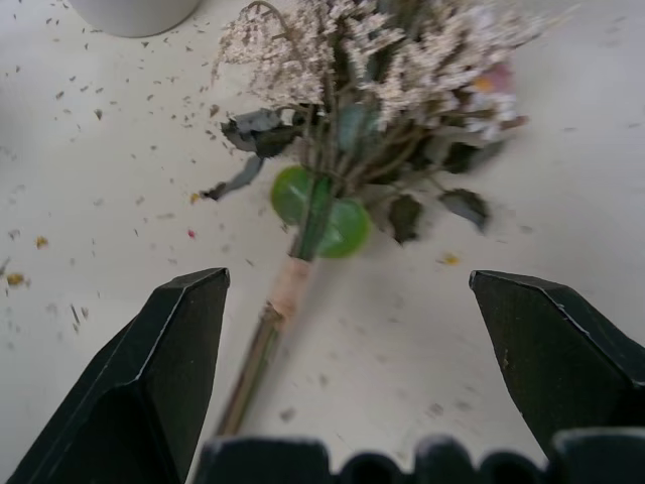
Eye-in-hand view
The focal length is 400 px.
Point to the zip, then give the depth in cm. I'd need a view that shows the zip, and this one doesn't.
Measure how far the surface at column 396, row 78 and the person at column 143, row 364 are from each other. I can't tell, because I don't see any person.
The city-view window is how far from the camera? I can't find the city-view window in this picture.
Find the wrapped stem. Give the pixel, then the depth in cm. column 288, row 286, 16.5 cm
Now find how far the surface at column 56, row 88 is from the surface at column 527, row 409. 25.0 cm
How far does the surface at column 120, row 54 sit from the surface at column 329, row 296? The distance is about 17.3 cm.
